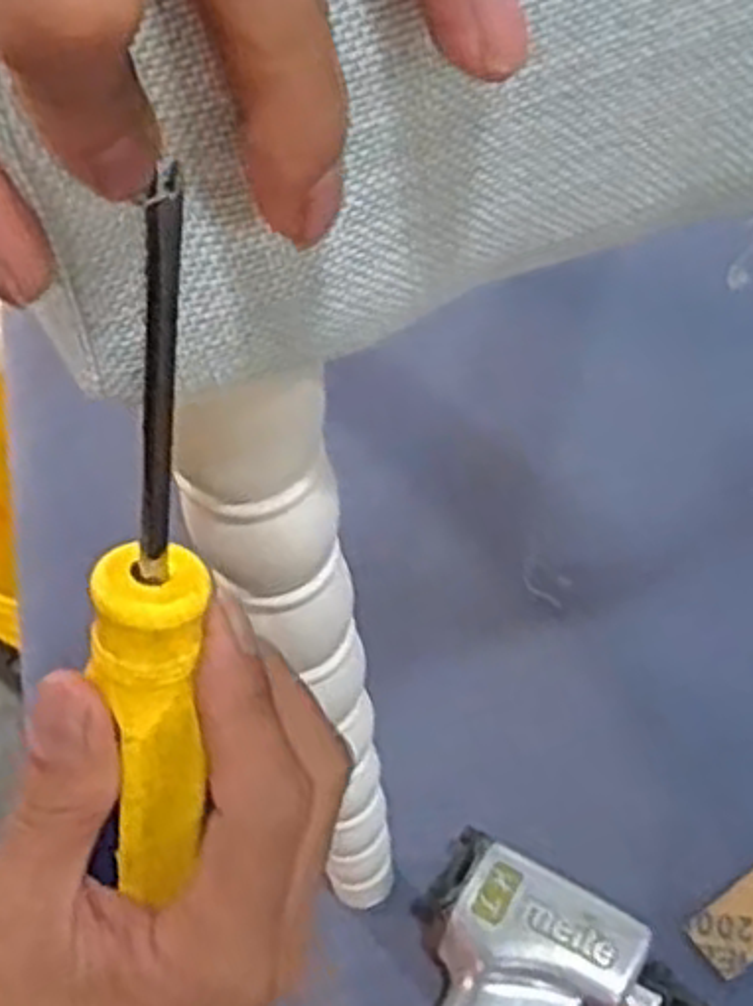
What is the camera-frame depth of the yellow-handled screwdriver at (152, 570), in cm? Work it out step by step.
Edges: (161, 166), (157, 907)
True size parallel to the image plane ≈ 15.5 cm
Size in pixels = √((161 - 157)² + (907 - 166)²) = 741 px
Focal length ≈ 1230 px
Depth = focal length × true size / size in pixels = 1230 × 15.5 / 741 = 25.7 cm
